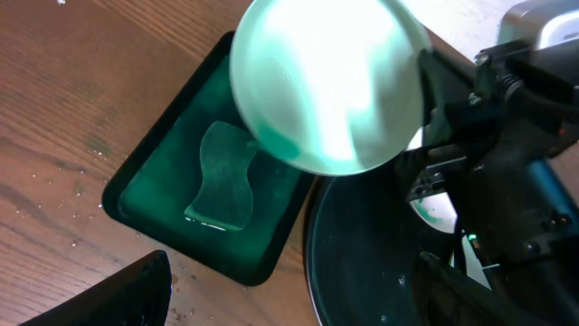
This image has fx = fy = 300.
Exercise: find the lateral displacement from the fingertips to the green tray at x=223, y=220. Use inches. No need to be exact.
3 to the left

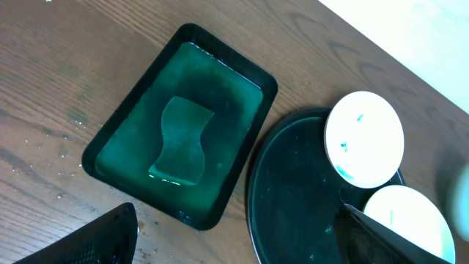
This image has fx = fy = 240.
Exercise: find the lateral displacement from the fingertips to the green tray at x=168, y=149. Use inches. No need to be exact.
4 to the left

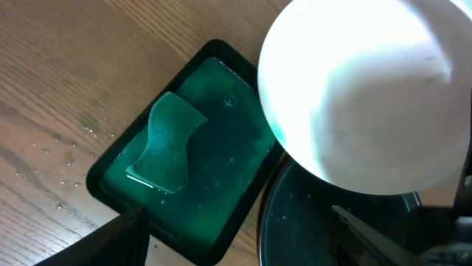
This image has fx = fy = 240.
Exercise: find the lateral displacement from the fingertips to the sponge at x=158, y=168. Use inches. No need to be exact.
4 to the left

